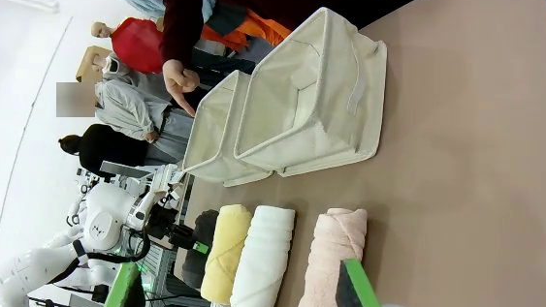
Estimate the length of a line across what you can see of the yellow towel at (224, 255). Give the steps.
Actual size: about 22.5 cm
Opposite edges: (212, 302), (238, 204)
Size in pixels = sqrt((238 - 212)^2 + (302 - 204)^2) = 101 px
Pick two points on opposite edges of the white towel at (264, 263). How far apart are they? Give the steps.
Actual size: about 8.5 cm
Opposite edges: (240, 257), (285, 269)
Size in pixels = sqrt((285 - 240)^2 + (269 - 257)^2) = 47 px
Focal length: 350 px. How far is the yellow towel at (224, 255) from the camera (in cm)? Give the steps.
Distance = focal length * actual size / size in pixels = 350 * 22.5 / 101 = 78.0 cm
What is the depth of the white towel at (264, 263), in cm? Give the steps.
Distance = focal length * actual size / size in pixels = 350 * 8.5 / 47 = 63.3 cm
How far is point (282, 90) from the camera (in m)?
0.77
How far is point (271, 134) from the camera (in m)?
0.74
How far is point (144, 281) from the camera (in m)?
2.30
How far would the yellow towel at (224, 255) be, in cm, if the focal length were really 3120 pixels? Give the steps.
Distance = focal length * actual size / size in pixels = 3120 * 22.5 / 101 = 695.0 cm
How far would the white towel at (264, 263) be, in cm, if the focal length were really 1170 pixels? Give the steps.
Distance = focal length * actual size / size in pixels = 1170 * 8.5 / 47 = 211.6 cm
